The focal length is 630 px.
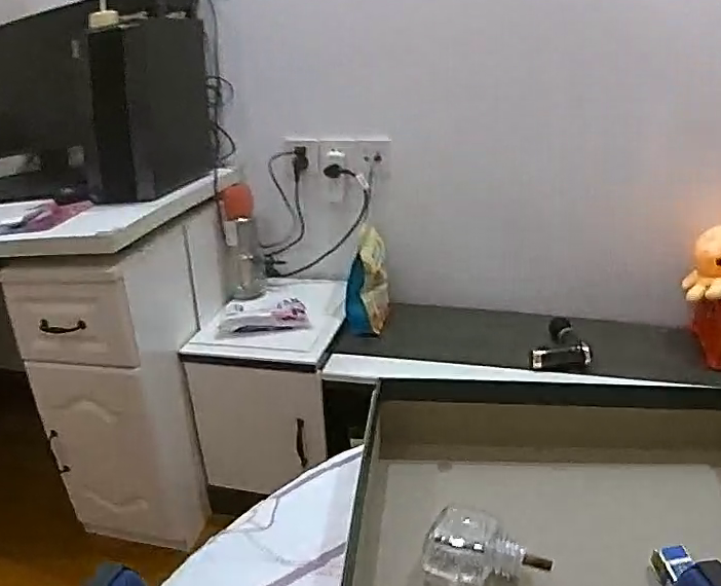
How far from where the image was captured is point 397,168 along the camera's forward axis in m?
1.421

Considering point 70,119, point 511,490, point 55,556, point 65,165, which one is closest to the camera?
point 511,490

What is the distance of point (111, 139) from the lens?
117.2cm

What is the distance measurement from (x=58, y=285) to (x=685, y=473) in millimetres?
1044

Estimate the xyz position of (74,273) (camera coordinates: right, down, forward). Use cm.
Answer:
(-51.1, -4.7, 105.6)

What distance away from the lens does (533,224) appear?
139.2cm

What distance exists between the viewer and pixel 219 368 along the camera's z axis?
1.249 m

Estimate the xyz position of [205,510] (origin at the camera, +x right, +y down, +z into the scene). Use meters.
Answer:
(-0.367, 0.495, 1.383)

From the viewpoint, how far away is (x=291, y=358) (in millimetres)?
1207

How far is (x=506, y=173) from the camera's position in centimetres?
137.0

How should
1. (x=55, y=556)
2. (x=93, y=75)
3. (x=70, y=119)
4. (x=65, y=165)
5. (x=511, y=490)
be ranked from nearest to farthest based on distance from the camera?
(x=511, y=490)
(x=93, y=75)
(x=55, y=556)
(x=70, y=119)
(x=65, y=165)

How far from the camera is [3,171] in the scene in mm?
1589

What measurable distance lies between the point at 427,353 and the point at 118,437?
2.140 ft

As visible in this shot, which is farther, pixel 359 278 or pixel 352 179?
pixel 352 179

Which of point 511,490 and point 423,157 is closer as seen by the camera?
point 511,490

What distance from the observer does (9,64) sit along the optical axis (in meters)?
1.357

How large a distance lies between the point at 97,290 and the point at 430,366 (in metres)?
0.644

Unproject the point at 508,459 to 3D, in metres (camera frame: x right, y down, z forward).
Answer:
(0.107, 0.119, 0.439)

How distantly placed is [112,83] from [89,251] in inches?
13.80

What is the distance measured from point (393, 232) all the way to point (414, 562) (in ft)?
3.834

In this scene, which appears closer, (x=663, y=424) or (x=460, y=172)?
(x=663, y=424)

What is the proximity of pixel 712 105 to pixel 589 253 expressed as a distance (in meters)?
0.454

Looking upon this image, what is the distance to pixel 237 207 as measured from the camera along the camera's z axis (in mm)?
1396
